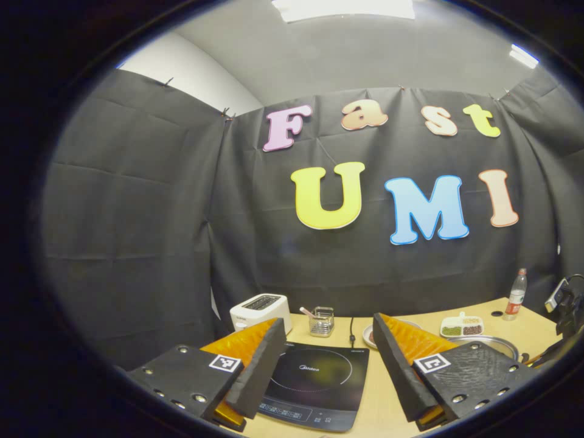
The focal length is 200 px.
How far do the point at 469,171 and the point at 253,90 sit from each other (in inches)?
121.20

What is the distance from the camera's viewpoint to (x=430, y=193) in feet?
2.33

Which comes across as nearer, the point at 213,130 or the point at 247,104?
the point at 213,130

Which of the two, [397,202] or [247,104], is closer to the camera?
[397,202]

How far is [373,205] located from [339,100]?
841mm

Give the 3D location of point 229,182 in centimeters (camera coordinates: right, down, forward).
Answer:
(-37.1, -23.7, 108.6)

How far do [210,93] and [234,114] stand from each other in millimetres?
873

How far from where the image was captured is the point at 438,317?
0.52 metres

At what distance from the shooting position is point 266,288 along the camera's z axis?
36.46 inches

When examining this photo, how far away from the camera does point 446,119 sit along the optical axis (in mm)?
715

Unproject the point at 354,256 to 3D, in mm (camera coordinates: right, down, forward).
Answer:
(268, 186, 800)

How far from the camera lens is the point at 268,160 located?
1.05 m

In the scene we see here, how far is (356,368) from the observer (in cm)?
32.2

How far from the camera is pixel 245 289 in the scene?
958 mm

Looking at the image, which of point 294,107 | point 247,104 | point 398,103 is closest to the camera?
point 398,103

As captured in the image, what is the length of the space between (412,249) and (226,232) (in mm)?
931

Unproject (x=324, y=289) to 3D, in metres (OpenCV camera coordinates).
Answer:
(0.139, 0.369, 0.828)

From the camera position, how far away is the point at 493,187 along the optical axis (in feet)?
1.83

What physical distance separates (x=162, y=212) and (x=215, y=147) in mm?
641

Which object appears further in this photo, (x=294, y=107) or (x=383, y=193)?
(x=294, y=107)

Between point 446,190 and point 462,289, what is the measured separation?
538 mm

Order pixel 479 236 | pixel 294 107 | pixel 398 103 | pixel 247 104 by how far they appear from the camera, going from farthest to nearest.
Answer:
pixel 247 104 > pixel 294 107 > pixel 398 103 > pixel 479 236

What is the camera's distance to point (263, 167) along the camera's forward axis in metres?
1.05
